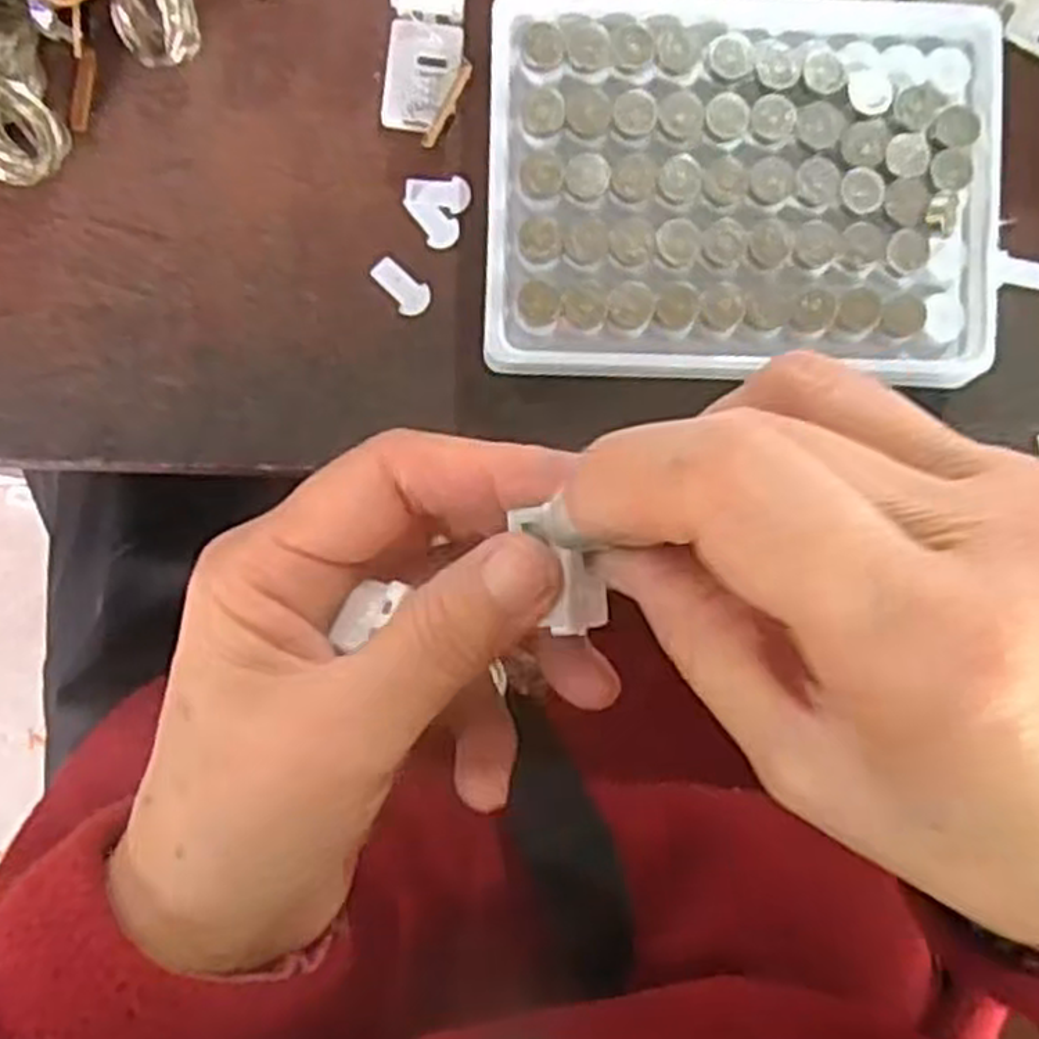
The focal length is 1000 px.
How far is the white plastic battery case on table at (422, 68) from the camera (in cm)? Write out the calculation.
Opposite edges: (429, 20), (412, 134)
True size ≈ 3.1 cm
Apparent size = √((429 − 412)² + (134 − 20)²) = 115 px
Depth = focal length × true size ÷ apparent size = 1000 × 3.1 ÷ 115 = 27.0 cm
